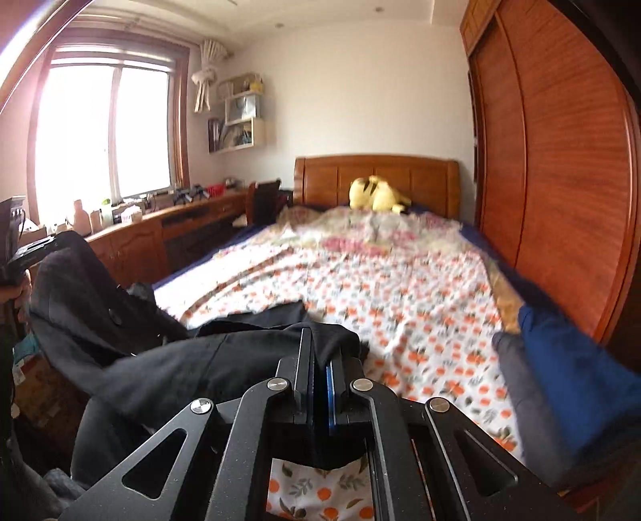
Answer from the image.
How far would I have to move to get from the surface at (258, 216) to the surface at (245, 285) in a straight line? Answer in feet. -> 3.3 ft
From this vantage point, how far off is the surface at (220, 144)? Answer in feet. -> Roughly 7.3 ft.
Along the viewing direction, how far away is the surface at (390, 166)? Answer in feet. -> I'd estimate 6.5 ft.
